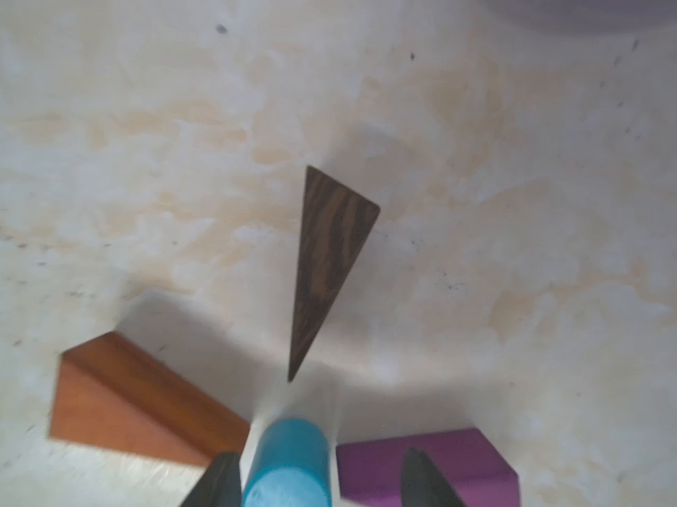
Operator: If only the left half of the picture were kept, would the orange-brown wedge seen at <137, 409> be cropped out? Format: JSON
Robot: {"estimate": "no"}
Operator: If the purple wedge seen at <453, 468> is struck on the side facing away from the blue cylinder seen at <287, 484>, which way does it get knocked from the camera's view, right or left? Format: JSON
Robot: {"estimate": "left"}
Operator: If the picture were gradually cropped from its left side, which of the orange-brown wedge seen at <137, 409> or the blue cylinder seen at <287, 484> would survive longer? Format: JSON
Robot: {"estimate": "the blue cylinder"}
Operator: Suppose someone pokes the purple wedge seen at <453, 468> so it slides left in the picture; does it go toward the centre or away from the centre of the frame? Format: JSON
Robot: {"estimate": "toward the centre"}
